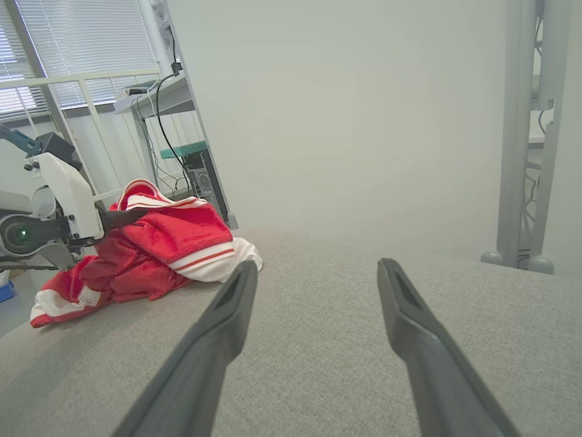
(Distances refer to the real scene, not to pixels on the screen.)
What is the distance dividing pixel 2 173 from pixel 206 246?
8.702 feet

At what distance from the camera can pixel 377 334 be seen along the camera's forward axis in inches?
8.85

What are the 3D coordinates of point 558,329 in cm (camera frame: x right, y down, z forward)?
(19.2, 7.9, 19.2)

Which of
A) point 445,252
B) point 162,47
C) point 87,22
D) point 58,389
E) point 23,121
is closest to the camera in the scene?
point 58,389

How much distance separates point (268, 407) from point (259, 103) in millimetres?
828

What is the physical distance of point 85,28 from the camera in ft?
8.102

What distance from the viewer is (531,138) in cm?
45.2

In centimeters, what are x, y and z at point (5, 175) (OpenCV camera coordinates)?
(-198.8, -29.6, 218.7)

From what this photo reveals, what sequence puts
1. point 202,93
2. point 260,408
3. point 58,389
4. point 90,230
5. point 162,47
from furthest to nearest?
point 162,47, point 202,93, point 90,230, point 58,389, point 260,408

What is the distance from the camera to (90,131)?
2.489 meters

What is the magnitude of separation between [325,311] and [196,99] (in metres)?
1.045

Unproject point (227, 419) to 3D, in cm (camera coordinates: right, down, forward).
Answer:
(-4.1, 12.8, 18.4)

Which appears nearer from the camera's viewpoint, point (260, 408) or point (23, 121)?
point (260, 408)

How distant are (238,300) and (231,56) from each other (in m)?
0.950

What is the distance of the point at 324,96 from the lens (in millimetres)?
707

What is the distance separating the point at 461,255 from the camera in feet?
1.933

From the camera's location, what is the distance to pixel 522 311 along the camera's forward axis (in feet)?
0.713

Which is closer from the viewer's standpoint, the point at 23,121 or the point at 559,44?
the point at 559,44

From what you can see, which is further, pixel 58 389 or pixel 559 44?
pixel 559 44

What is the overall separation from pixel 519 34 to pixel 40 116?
2873 mm

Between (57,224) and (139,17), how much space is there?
117.59 inches

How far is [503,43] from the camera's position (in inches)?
17.15

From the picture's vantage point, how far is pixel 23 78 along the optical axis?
224.5 cm
